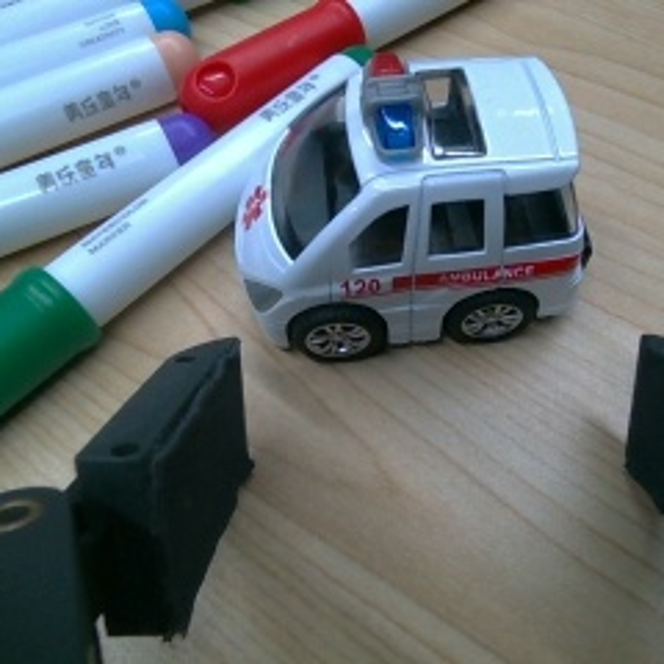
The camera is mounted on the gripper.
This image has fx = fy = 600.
In this image, the depth of the toy ambulance is roughly 9.4 cm.
A grasp on the toy ambulance requires a jaw opening of about 5.7 cm.
The distance between the lens and the red marker is 13.5 cm.
